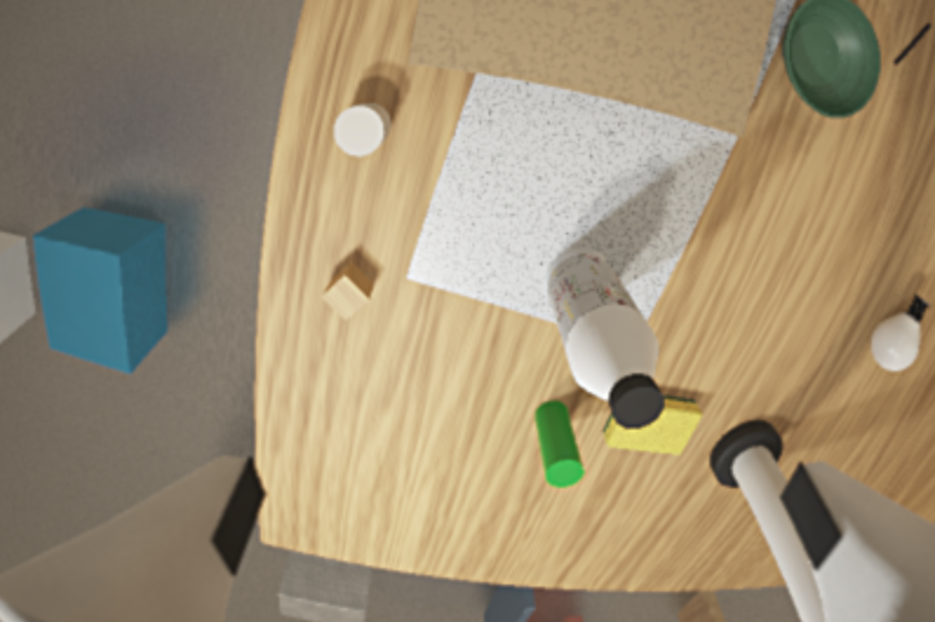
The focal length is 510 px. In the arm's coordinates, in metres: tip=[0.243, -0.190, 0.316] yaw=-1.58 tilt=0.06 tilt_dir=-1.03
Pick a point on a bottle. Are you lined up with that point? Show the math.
Bottle: pixel (604, 336)
Going straight down, the gripper lands at: (482, 159)
Gap right in the picture: about 0.070 m
Gap up in the picture: about -0.076 m
Picture right, in the arm's axes = (cos(yaw), sin(yaw)) = (cos(-1.58), sin(-1.58)) = (-0.009, -1.000)
Picture up, in the arm's axes = (-sin(yaw), cos(yaw)) = (1.000, -0.009)
Move = gap right * picture right + gap up * picture up = 0.070 * (-0.009, -1.000) + (-0.076) * (1.000, -0.009) = (-0.077, -0.069) m
New position = tip + move = (0.243, -0.190) + (-0.077, -0.069) = (0.166, -0.259) m
Distance to move = sqrt((-0.077)^2 + (-0.069)^2) = 0.103 m
Lined up (within 0.02 m)? 0.103 >= 0.02, so no
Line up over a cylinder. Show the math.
Cylinder: pixel (362, 127)
Going straight down, the gripper lands at: (482, 159)
Gap right in the picture: about -0.083 m
Gap up in the picture: about 0.028 m
Picture right, in the arm's axes = (cos(yaw), sin(yaw)) = (cos(-1.58), sin(-1.58)) = (-0.009, -1.000)
Picture up, in the arm's axes = (-sin(yaw), cos(yaw)) = (1.000, -0.009)
Move = gap right * picture right + gap up * picture up = -0.083 * (-0.009, -1.000) + 0.028 * (1.000, -0.009) = (0.029, 0.083) m
New position = tip + move = (0.243, -0.190) + (0.029, 0.083) = (0.272, -0.107) m
Distance to move = sqrt(0.029^2 + 0.083^2) = 0.088 m
Lined up before the move (within 0.02 m)? 0.088 >= 0.02, so no
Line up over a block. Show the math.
Block: pixel (348, 292)
Going straight down, the gripper lands at: (482, 159)
Gap right in the picture: about -0.102 m
Gap up in the picture: about -0.099 m
Picture right, in the arm's axes = (cos(yaw), sin(yaw)) = (cos(-1.58), sin(-1.58)) = (-0.009, -1.000)
Picture up, in the arm's axes = (-sin(yaw), cos(yaw)) = (1.000, -0.009)
Move = gap right * picture right + gap up * picture up = -0.102 * (-0.009, -1.000) + (-0.099) * (1.000, -0.009) = (-0.098, 0.103) m
New position = tip + move = (0.243, -0.190) + (-0.098, 0.103) = (0.145, -0.087) m
Distance to move = sqrt((-0.098)^2 + 0.103^2) = 0.142 m
Lined up before the move (within 0.02 m)? 0.142 >= 0.02, so no
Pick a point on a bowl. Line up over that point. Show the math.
Bowl: pixel (832, 55)
Going straight down, the gripper lands at: (482, 159)
Gap right in the picture: about 0.288 m
Gap up in the picture: about 0.125 m
Picture right, in the arm's axes = (cos(yaw), sin(yaw)) = (cos(-1.58), sin(-1.58)) = (-0.009, -1.000)
Picture up, in the arm's axes = (-sin(yaw), cos(yaw)) = (1.000, -0.009)
Move = gap right * picture right + gap up * picture up = 0.288 * (-0.009, -1.000) + 0.125 * (1.000, -0.009) = (0.122, -0.289) m
New position = tip + move = (0.243, -0.190) + (0.122, -0.289) = (0.365, -0.479) m
Distance to move = sqrt(0.122^2 + (-0.289)^2) = 0.314 m
Lined up before the move (within 0.02 m)? 0.314 >= 0.02, so no
